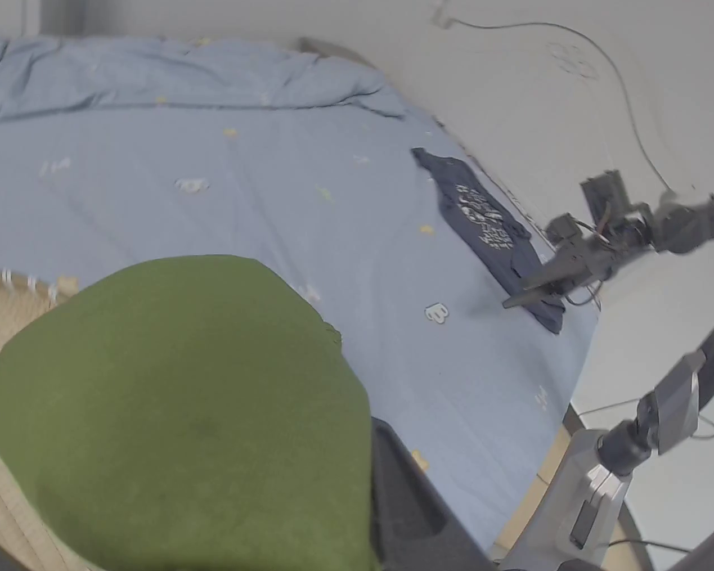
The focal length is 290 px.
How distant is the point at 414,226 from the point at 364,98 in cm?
61.4

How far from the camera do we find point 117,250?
28.2cm

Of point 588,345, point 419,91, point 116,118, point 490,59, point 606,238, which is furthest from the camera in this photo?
point 419,91

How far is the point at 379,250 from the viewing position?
0.488 meters

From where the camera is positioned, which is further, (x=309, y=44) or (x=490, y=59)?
(x=309, y=44)

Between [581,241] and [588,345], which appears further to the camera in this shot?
[588,345]

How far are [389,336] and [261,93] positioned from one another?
0.641 metres

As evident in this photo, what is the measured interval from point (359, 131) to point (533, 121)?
695mm

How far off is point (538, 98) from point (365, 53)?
114.8 cm

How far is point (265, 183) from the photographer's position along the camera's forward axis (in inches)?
18.17

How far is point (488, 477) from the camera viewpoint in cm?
32.5

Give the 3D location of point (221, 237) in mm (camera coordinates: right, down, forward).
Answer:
(-180, -64, 362)

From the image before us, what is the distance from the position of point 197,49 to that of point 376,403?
36.96 inches

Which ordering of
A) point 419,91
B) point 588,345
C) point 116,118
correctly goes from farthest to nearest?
point 419,91
point 588,345
point 116,118

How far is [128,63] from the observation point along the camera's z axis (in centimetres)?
42.3

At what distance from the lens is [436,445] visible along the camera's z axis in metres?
0.327

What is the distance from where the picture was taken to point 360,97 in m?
0.884

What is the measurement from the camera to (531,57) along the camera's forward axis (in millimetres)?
808

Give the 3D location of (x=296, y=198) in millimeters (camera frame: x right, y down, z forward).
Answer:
(-101, -147, 473)

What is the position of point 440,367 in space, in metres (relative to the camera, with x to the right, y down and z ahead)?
(0.121, 0.118, 0.403)

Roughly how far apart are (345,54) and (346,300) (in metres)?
1.642

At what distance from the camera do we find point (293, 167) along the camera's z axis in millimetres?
523

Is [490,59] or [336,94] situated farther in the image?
[490,59]
